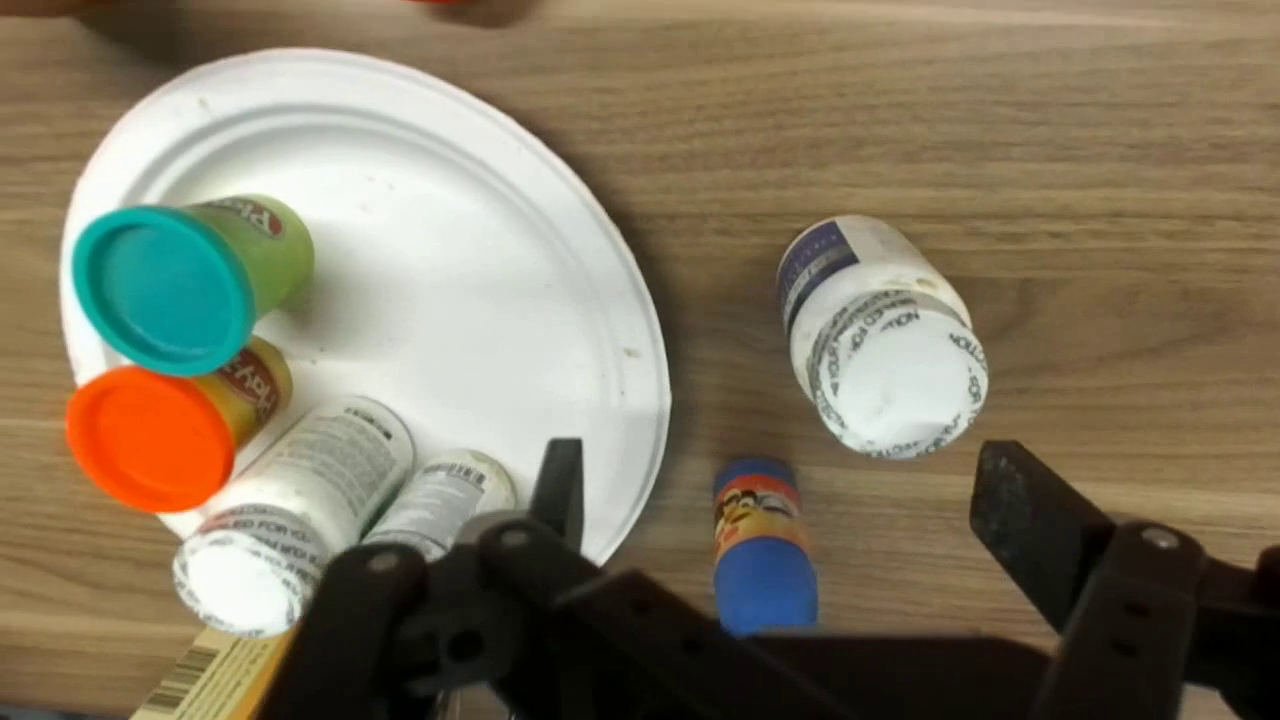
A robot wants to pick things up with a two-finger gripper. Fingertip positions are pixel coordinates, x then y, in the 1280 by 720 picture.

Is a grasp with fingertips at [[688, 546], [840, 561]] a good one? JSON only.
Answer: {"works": true}

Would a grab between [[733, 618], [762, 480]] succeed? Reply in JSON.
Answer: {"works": true}

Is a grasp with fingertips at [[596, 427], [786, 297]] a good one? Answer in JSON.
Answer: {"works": false, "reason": "finger_hits_object"}

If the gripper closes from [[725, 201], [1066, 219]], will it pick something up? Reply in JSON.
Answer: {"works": false, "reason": "slips"}

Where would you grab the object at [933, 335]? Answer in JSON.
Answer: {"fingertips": [[763, 389], [995, 273]]}

